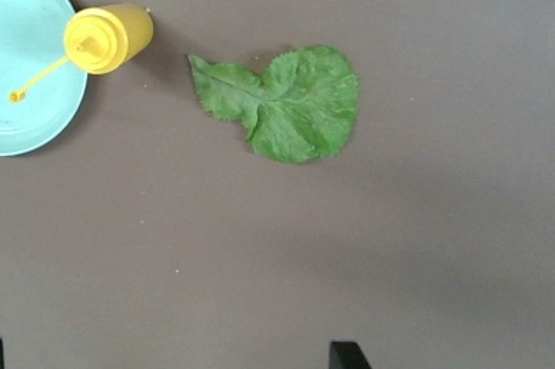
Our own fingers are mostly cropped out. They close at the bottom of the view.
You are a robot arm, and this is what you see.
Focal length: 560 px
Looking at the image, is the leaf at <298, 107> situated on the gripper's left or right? right
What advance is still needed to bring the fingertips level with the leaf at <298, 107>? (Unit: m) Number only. 0.380
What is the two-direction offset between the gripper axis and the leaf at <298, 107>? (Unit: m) 0.101 right, then 0.059 up
